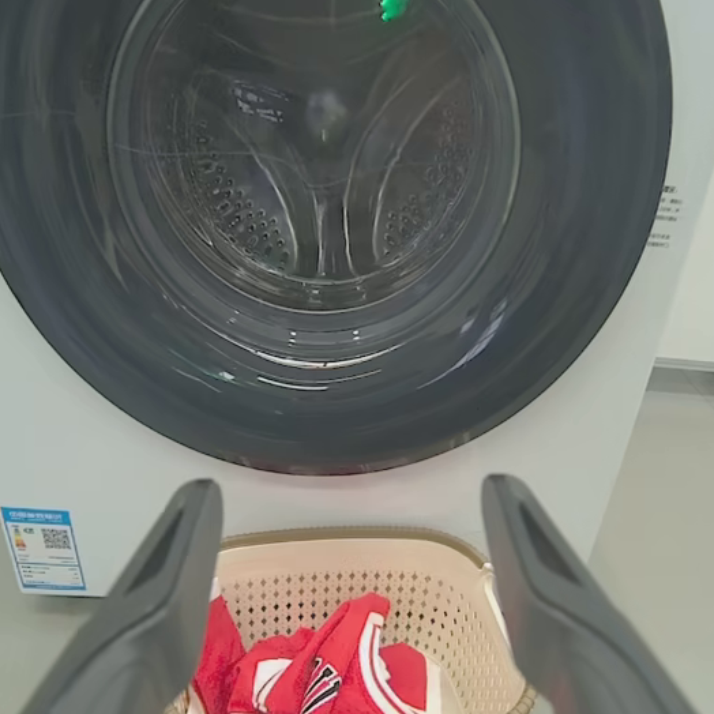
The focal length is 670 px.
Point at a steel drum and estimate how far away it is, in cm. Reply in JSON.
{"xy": [311, 175], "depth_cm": 54.7}
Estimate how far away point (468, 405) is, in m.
0.543
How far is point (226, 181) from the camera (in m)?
0.552
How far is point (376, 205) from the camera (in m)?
0.550
